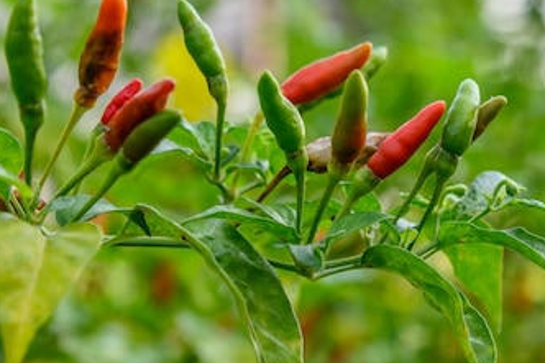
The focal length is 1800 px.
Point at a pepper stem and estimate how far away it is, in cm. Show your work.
Pixel: (59, 148)
Edges: (33, 207), (79, 105)
Size in pixels = √((79 - 33)² + (207 - 105)²) = 112 px
Physical size ≈ 2.7 cm
Depth = focal length · physical size / size in pixels = 1800 · 2.7 / 112 = 43.4 cm
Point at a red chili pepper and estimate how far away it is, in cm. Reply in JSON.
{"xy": [102, 48], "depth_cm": 42.2}
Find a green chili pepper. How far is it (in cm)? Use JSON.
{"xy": [27, 69], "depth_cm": 40.5}
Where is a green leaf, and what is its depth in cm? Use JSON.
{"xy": [251, 307], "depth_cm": 39.5}
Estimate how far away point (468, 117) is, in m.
0.419
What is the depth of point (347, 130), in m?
0.413
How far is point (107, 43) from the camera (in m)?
0.421
